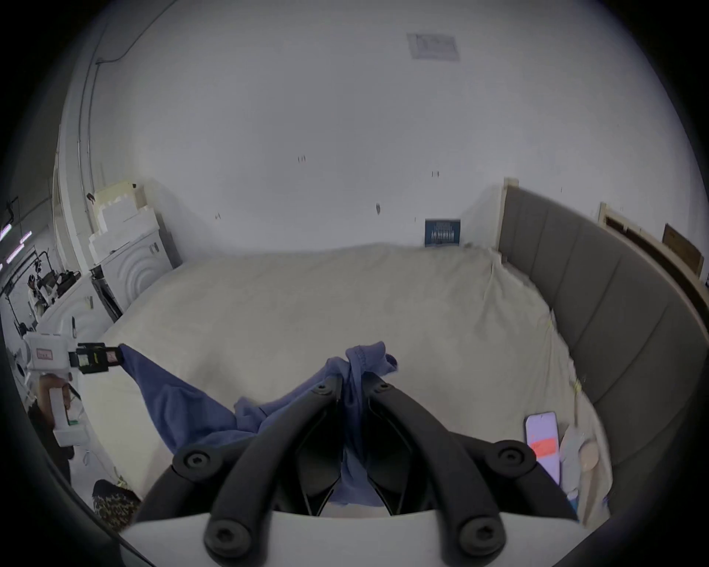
1. What is the depth value of the surface at (479,395) in metres? Return JSON.
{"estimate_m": 0.325}
2. how much farther is the surface at (172,279) compared to the surface at (442,129)
Measure in metres. Return JSON.
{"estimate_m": 0.286}
3. I'd like the distance from the camera to the surface at (268,256). Measure in metres. Return JSON.
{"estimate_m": 1.065}
4. What's the 3D distance the surface at (531,243) to the surface at (442,129) in metres? Return JSON.
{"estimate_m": 0.594}
5. Calculate the distance from the surface at (172,279) to the surface at (268,256). Measure in metres. Return JSON.
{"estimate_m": 0.680}
6. Which lies at a shorter distance from the camera: the surface at (234,268) or the surface at (509,372)? Return JSON.
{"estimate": "surface at (509,372)"}
